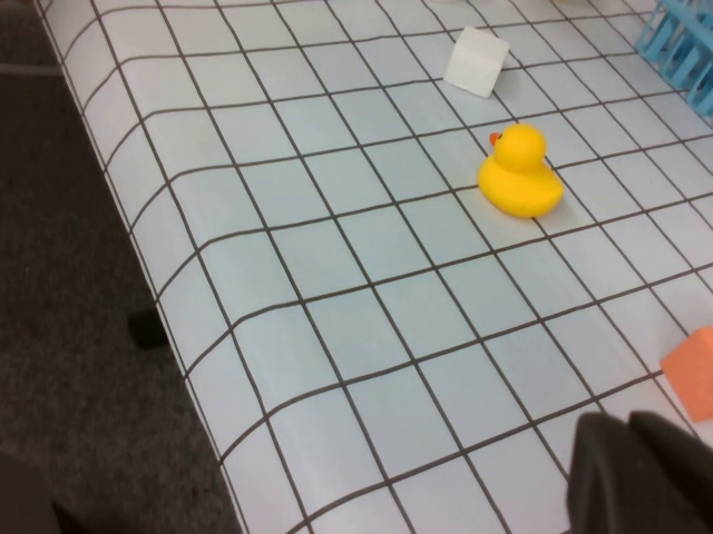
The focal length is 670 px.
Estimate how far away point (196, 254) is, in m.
0.345
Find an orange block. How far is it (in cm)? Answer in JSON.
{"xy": [686, 367], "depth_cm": 34.0}
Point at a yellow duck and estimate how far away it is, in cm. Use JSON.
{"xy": [516, 180], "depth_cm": 39.2}
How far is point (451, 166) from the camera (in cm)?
41.9
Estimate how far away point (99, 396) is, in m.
1.149
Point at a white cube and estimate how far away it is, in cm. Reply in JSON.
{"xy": [479, 55], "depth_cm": 44.9}
